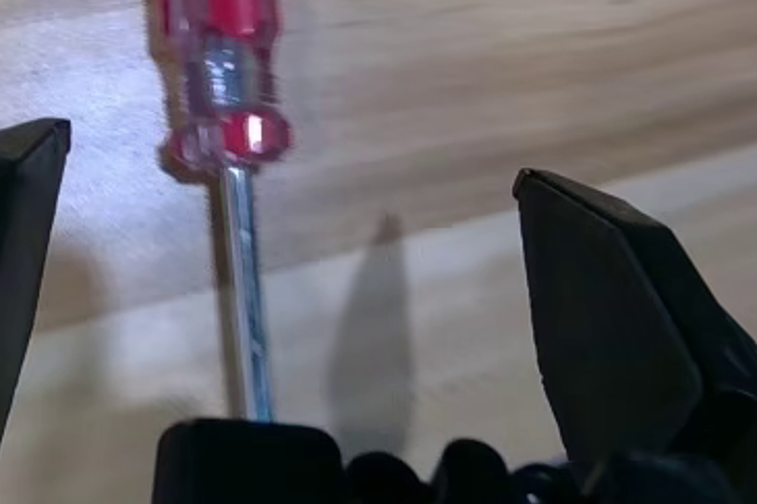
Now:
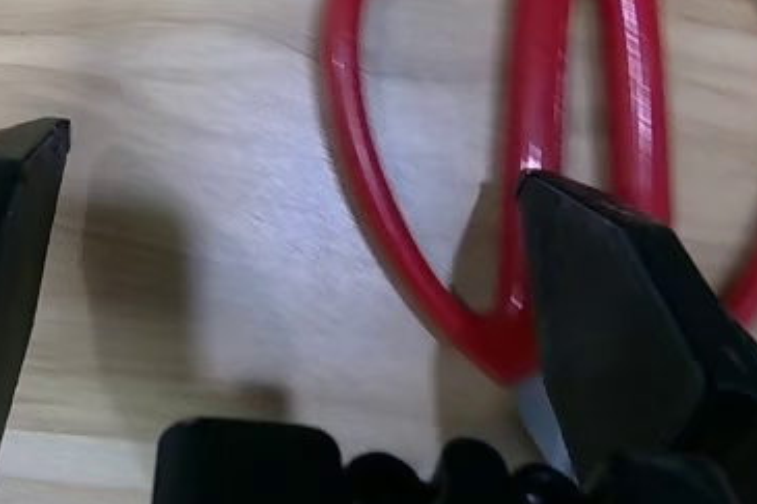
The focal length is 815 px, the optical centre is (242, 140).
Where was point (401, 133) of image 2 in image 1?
out of view
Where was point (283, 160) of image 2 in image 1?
out of view
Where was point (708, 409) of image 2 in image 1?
on the gripper
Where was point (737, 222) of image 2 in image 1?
out of view
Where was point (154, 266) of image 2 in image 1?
out of view
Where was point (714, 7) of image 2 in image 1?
out of view
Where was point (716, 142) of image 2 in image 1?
out of view
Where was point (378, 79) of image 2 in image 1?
out of view
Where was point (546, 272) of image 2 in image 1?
on the gripper
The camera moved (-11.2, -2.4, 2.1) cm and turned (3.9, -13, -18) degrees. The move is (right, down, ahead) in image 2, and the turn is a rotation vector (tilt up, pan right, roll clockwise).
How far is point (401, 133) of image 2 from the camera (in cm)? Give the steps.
In image 1: out of view, so can't triangulate
Estimated depth: about 13.3 cm
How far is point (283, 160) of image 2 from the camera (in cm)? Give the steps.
In image 1: out of view, so can't triangulate
Estimated depth: about 13.2 cm
